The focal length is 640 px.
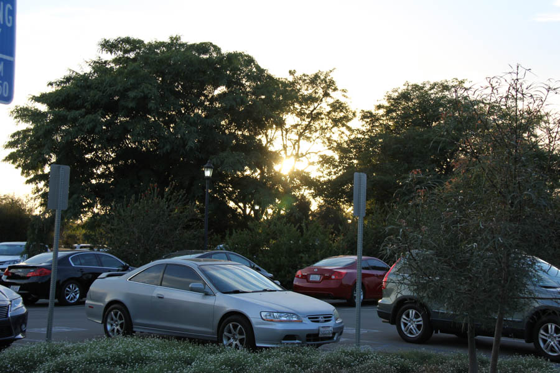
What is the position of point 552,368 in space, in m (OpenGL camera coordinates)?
(3.46, -2.32, -8.18)

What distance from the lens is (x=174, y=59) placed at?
3453 cm

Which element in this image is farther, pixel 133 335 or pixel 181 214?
pixel 181 214

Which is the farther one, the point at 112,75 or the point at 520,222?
the point at 112,75

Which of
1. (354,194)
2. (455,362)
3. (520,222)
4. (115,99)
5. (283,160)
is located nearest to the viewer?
(520,222)

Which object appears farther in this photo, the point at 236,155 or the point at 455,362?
the point at 236,155

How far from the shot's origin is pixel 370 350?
8.82 metres

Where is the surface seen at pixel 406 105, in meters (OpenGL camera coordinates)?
(9.58, 6.10, -48.66)

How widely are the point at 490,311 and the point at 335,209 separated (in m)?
50.7

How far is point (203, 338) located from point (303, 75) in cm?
3902

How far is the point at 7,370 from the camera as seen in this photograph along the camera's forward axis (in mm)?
7574

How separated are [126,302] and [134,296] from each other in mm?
198

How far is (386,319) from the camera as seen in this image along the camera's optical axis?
41.4ft

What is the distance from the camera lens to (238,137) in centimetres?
3800

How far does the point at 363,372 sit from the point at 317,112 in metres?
40.6

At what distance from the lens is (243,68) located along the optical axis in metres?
37.2

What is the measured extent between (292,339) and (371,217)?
2107 centimetres

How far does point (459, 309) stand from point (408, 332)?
567 centimetres

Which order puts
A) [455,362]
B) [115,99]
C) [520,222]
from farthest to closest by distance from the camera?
[115,99], [455,362], [520,222]

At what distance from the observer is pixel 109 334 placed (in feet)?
37.4

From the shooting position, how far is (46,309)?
1756cm

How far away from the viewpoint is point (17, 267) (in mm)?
18438

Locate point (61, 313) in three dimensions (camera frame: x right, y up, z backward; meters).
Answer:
(-5.59, -3.23, -16.42)
